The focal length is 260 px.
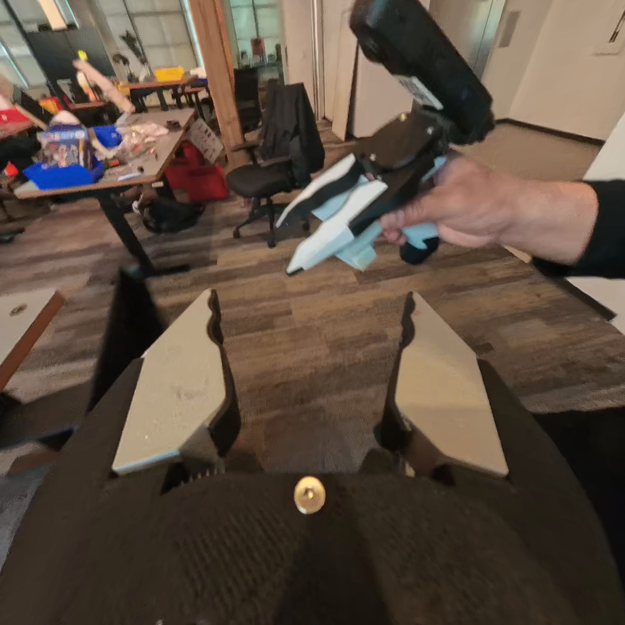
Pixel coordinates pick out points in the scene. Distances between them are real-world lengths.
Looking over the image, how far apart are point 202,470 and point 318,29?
23.528 ft

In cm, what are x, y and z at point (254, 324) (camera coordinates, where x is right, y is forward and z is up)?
(-36.0, 161.5, -7.3)

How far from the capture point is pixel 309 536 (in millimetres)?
45

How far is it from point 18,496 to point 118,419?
1.628 m

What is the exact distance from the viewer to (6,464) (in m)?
1.125

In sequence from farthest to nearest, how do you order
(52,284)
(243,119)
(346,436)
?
(243,119), (52,284), (346,436)

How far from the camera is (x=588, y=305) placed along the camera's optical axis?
1.536 m

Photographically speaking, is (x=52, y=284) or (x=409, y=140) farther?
(x=52, y=284)

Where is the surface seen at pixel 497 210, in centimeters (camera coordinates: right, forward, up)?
(14.8, 21.0, 8.1)

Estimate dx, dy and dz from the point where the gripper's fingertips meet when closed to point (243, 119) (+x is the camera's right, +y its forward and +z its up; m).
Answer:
(-0.940, 3.413, 2.612)

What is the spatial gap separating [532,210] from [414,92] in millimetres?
131

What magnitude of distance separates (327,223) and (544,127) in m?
6.027

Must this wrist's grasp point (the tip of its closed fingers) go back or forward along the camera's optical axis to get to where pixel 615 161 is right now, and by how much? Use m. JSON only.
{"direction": "forward", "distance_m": 1.143}

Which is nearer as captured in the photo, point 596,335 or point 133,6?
point 596,335

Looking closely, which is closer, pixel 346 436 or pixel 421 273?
pixel 346 436

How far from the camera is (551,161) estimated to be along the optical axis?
3220mm

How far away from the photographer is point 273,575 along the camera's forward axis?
0.134 feet

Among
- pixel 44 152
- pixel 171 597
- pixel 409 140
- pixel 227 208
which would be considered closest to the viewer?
pixel 171 597

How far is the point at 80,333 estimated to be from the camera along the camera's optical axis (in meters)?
1.653

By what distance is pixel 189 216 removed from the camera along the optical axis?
2.551 metres

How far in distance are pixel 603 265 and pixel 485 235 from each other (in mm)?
102

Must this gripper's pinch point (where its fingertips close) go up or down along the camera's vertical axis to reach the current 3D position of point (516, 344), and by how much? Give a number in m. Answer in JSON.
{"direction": "down", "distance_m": 0.186}

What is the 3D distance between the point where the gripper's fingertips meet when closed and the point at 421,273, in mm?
1887

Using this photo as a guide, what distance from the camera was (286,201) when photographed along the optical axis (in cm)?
284.5

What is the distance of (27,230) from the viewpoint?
108.29 inches

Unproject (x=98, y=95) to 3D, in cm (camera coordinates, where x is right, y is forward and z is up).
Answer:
(-368.8, 451.2, 372.7)

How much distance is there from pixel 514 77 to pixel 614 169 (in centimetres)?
454.8
